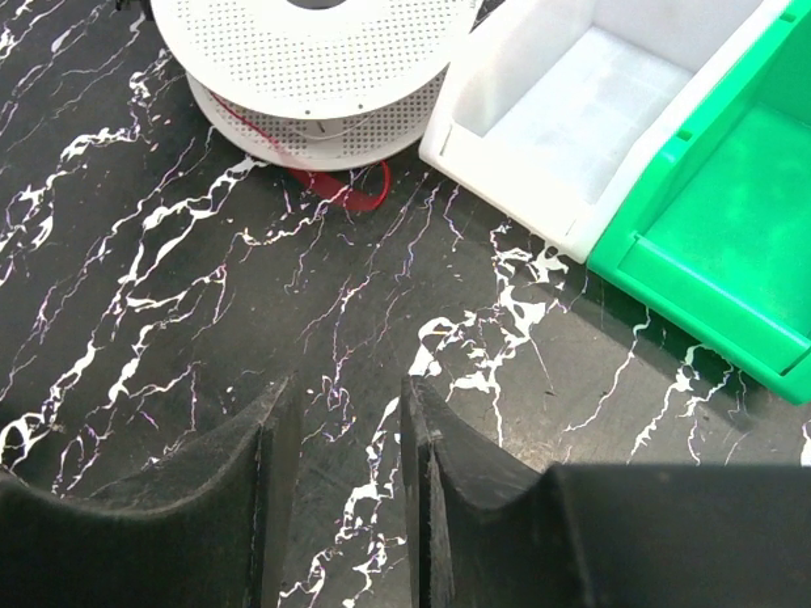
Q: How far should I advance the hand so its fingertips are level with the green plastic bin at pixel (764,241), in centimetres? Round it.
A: 15 centimetres
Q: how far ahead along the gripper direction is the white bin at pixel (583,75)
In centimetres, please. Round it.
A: 29 centimetres
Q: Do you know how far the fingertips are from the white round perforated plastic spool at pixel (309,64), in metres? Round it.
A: 0.25 metres
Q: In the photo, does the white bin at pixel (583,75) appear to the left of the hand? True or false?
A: false
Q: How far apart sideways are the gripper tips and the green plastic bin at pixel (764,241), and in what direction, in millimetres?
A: 229 millimetres right
